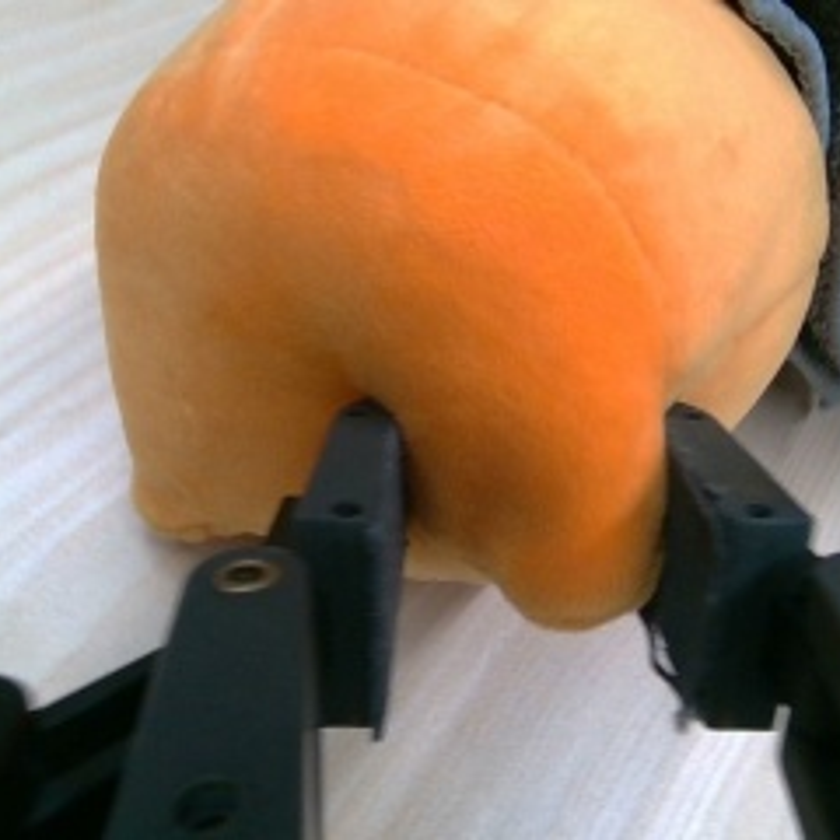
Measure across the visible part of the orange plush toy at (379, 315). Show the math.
Actual size ≈ 10.9 cm
Edge pixels: (103, 315), (799, 315)
Size in pixels = 799 - 103 = 696 px
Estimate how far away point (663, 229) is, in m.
0.085
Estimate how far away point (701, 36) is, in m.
0.107
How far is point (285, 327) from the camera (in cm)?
9.4
